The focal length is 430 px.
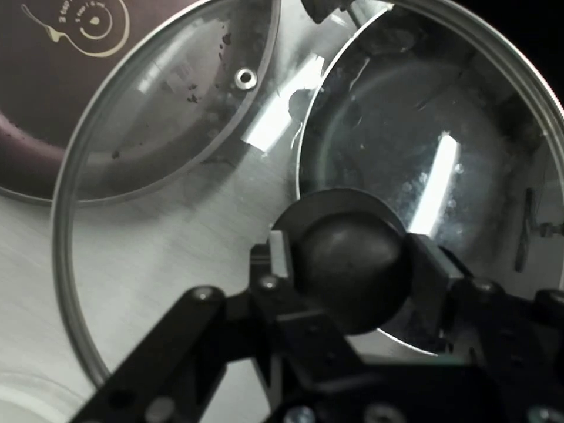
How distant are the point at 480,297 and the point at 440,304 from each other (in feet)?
0.053

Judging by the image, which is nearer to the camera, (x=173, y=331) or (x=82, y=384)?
(x=173, y=331)

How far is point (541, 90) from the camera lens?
0.207 meters

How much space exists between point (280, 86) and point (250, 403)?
0.289 meters

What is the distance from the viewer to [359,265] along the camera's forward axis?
0.152m

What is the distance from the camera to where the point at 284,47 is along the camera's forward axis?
371mm

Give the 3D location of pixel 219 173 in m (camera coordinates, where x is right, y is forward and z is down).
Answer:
(-0.056, 0.380, -0.034)

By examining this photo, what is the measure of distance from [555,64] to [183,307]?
38.4 cm

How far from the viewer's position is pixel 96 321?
1.270 feet

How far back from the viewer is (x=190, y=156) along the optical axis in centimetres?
33.3

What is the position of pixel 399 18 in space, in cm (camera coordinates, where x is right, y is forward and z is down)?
(5.6, 20.7, -9.1)

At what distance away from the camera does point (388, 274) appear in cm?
15.3

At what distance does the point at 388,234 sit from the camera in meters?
0.156

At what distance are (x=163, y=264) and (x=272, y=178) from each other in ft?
0.408

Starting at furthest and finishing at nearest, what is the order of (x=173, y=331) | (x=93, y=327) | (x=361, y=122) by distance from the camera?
(x=93, y=327), (x=361, y=122), (x=173, y=331)

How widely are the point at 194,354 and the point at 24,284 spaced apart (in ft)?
1.175

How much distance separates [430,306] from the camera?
0.465 feet

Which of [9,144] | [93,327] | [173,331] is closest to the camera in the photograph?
[173,331]

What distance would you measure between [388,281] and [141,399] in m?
0.096

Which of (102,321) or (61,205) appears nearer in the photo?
(61,205)

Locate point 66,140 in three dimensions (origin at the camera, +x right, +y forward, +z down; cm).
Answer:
(-18.9, 37.2, -6.2)

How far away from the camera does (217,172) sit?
0.380 meters

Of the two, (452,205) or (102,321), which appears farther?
(102,321)
